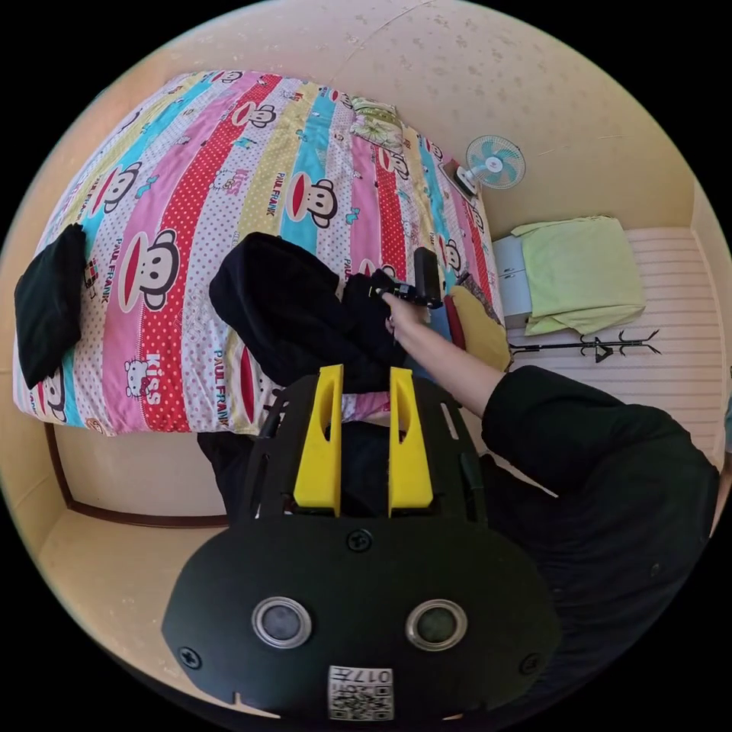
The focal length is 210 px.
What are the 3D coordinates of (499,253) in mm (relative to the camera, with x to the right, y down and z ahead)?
(1222, -1140, 1624)

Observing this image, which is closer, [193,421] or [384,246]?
[193,421]

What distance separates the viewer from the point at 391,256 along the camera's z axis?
0.61 m

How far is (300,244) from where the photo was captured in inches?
18.16

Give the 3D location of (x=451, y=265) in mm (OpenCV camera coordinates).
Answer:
(329, -443, 778)

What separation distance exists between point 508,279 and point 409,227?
4.882ft

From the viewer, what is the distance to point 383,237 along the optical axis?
0.59 metres

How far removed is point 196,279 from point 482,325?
764 mm

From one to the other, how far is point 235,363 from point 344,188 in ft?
1.99

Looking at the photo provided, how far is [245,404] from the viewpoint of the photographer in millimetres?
387

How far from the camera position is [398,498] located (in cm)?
6.2

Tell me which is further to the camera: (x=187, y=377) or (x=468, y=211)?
(x=468, y=211)

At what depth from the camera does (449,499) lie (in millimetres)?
61

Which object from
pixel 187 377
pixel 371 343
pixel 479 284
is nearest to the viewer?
pixel 187 377

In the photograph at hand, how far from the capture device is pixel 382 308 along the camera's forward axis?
1.692 feet

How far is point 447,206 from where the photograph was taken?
2.648ft

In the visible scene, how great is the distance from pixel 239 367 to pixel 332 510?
41.3cm

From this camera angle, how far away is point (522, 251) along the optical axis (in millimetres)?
1409

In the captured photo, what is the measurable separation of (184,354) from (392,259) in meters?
0.61

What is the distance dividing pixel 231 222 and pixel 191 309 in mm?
226

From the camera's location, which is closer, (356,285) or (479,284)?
(356,285)

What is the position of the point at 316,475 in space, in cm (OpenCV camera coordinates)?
(-1.9, 3.5, 6.7)

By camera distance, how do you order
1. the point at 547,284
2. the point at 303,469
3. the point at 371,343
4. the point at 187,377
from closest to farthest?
the point at 303,469, the point at 187,377, the point at 371,343, the point at 547,284
